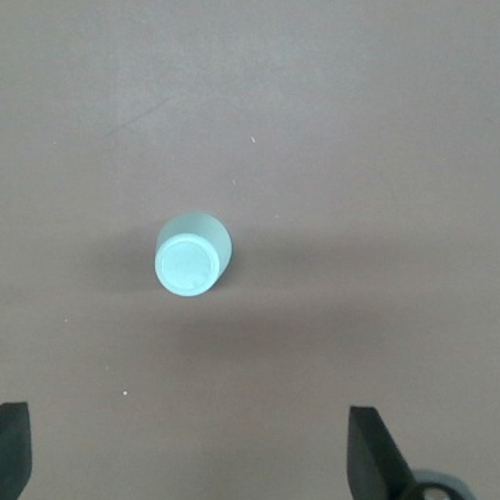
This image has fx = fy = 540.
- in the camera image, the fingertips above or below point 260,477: Above
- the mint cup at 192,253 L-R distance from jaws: Left by 0.020 meters
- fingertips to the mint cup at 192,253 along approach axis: 0.306 meters
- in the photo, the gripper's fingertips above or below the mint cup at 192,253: Below
